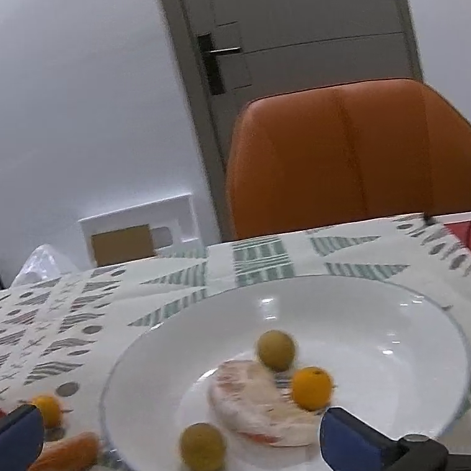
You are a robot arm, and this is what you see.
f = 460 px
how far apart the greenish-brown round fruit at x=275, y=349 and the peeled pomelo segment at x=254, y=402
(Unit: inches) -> 1.9 inches
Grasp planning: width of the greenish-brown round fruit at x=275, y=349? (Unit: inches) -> 1.0 inches
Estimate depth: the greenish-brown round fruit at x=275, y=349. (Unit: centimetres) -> 28.6 centimetres
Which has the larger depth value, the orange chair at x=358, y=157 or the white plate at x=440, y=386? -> the orange chair
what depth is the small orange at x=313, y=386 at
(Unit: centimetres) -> 24.5 centimetres
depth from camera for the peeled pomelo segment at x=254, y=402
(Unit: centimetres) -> 24.8 centimetres
